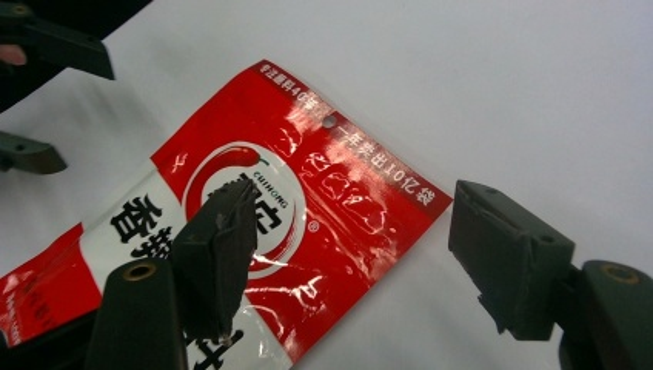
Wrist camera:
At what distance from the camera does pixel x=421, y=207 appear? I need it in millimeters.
Around 156 millimeters.
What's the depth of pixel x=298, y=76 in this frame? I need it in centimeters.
Roughly 21.8 centimeters from the viewpoint.
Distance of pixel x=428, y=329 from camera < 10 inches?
yes
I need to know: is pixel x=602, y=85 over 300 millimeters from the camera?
no
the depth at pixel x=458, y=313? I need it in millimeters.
Close to 144 millimeters.
